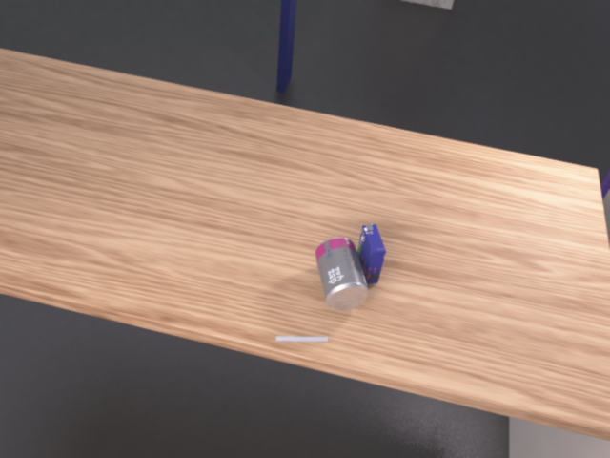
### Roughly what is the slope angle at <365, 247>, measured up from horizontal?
~89°.

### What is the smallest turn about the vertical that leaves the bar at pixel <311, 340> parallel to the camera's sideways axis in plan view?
~2°.

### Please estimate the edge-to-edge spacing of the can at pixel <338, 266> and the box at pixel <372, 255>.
~9 mm.

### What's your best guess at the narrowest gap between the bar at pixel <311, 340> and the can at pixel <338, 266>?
~53 mm.

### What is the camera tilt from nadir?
~43°.

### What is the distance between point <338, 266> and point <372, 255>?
~61 mm.

